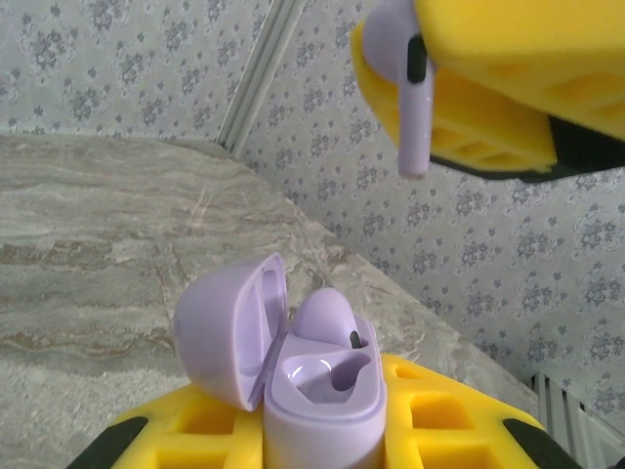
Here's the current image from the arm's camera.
[request] Work out how far the socket @ (332,376) is from the camera's viewpoint. I need it in mm. Number only.
[reply] 70
[request] How far does the lid @ (220,332) lie from the point of view of this shot in mm? Number only.
[reply] 56
[request] The point at (316,350) to the socket @ (332,376), how far in mm? Number only.
[reply] 6
[request] Given the point at (119,400) and the point at (576,119), return the one farther from the camera.
[reply] point at (119,400)
